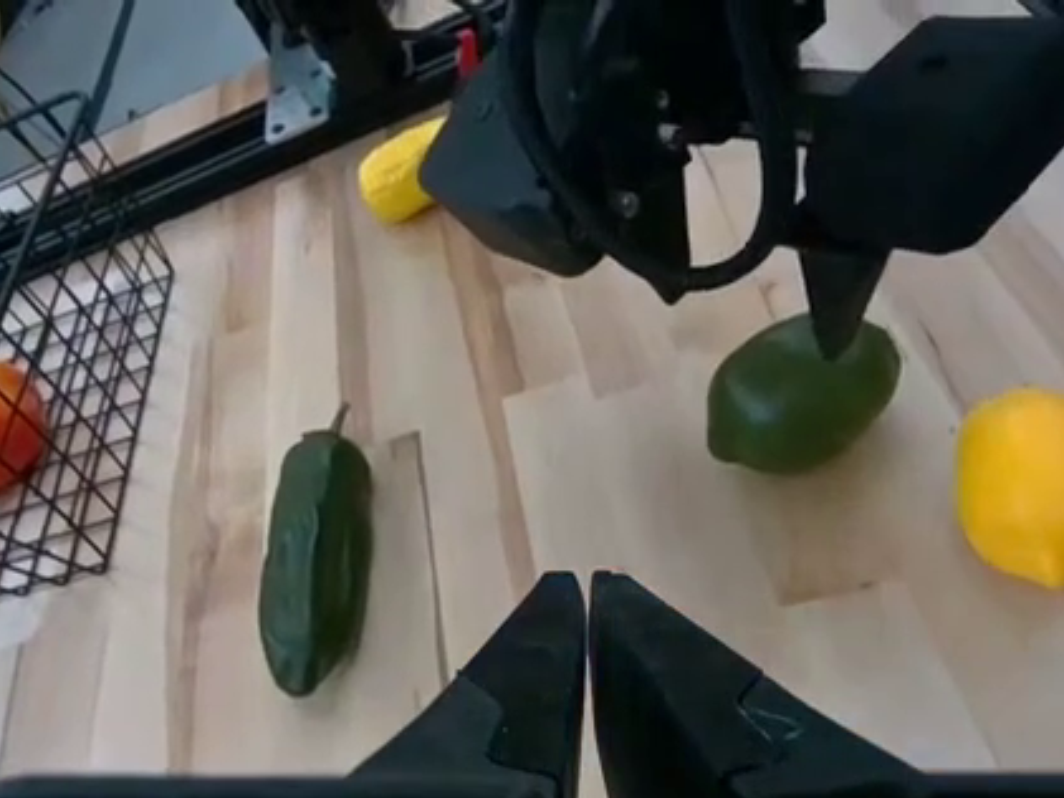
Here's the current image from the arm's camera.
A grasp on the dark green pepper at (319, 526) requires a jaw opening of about 4.4 cm.
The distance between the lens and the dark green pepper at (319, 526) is 35.5 cm.
